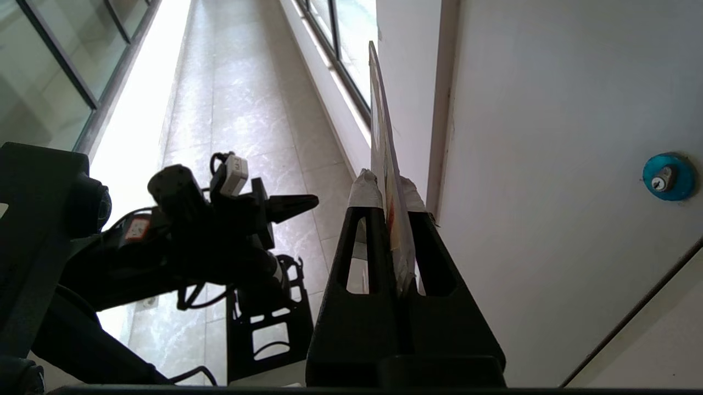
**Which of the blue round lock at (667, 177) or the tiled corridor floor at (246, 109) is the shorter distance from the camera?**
The blue round lock.

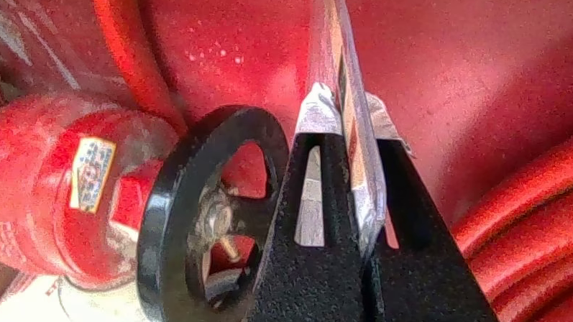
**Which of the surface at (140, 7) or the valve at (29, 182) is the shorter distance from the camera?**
The valve at (29, 182).

